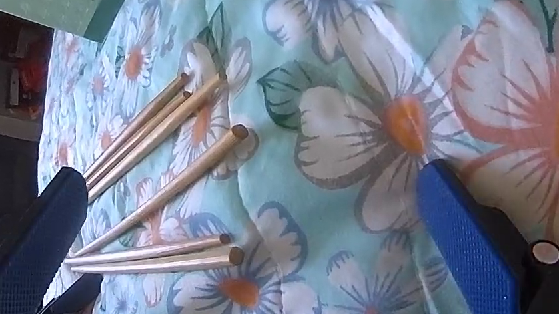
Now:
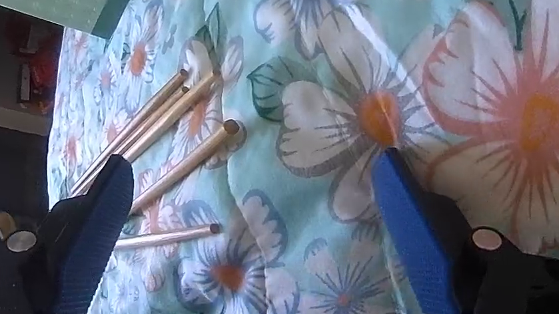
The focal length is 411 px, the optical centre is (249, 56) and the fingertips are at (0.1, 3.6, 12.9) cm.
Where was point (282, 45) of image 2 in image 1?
[297, 48]
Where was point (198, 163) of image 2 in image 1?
[204, 172]
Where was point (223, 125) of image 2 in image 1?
[230, 131]
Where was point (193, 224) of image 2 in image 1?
[200, 236]
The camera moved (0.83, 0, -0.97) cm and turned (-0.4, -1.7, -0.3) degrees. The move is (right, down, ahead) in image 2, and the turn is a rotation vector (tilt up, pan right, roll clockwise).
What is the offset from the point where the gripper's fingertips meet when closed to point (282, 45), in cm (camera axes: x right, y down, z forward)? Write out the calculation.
In image 1: (297, 48)
Lens distortion: small
With the camera's turn undone = (297, 48) rotated by (0.4, 1.7, 0.3) degrees = (309, 45)
Parallax in x = 309 - 282 = 27 px
Pixels from centre = 309 - 249 = 60 px
Depth = (focal length × move right - pixels from centre × move ahead) / parallax = (411 × 0.83 - 60 × (-0.97)) / 27 = (341.13 - (-58.2)) / 27 = 399.33 / 27 = 14.8 cm
Right of the camera = (x - centre x) × depth / focal length = (282 - 249) × 14.8 / 411 = 1.2 cm
Down from the camera = (y - centre y) × depth / focal length = (45 - 56) × 14.8 / 411 = -0.4 cm
From the fingertips = (right, down, depth) - fingertips = (1.2, -0.4, 14.8) - (0.1, 3.6, 12.9) = (1.1, -4.0, 1.9) cm
Would the fingertips close on that exact spot? no
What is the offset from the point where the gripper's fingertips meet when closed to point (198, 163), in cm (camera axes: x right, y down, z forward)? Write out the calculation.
In image 1: (204, 172)
Lens distortion: small
With the camera's turn undone = (204, 172) rotated by (0.4, 1.7, 0.3) degrees = (216, 168)
Parallax in x = 216 - 198 = 18 px
Pixels from centre = 216 - 249 = -33 px
Depth = (focal length × move right - pixels from centre × move ahead) / parallax = (411 × 0.83 - (-33) × (-0.97)) / 18 = (341.13 - 32.01) / 18 = 309.12 / 18 = 17.2 cm
Right of the camera = (x - centre x) × depth / focal length = (198 - 249) × 17.2 / 411 = -2.1 cm
Down from the camera = (y - centre y) × depth / focal length = (163 - 56) × 17.2 / 411 = 4.5 cm
From the fingertips = (right, down, depth) - fingertips = (-2.1, 4.5, 17.2) - (0.1, 3.6, 12.9) = (-2.2, 0.9, 4.3) cm
Would the fingertips close on that exact spot? no
